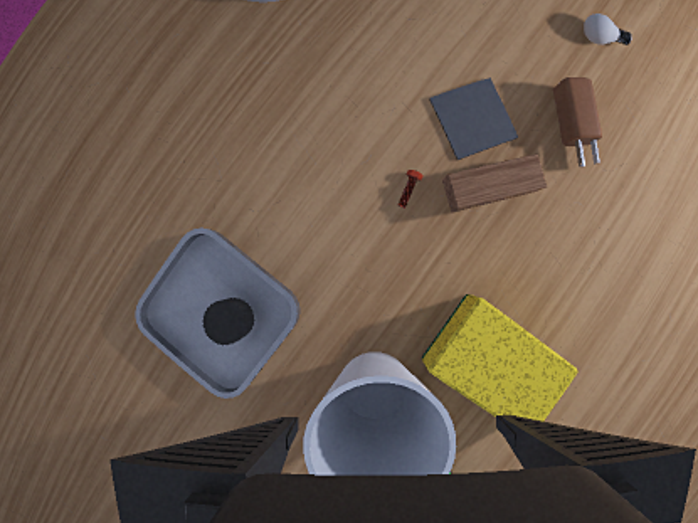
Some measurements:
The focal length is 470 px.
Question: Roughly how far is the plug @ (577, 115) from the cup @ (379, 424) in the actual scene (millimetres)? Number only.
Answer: 249

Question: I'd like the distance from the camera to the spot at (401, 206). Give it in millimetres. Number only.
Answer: 308

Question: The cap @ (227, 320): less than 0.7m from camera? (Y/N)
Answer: Y

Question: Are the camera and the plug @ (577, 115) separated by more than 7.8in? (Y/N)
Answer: Y

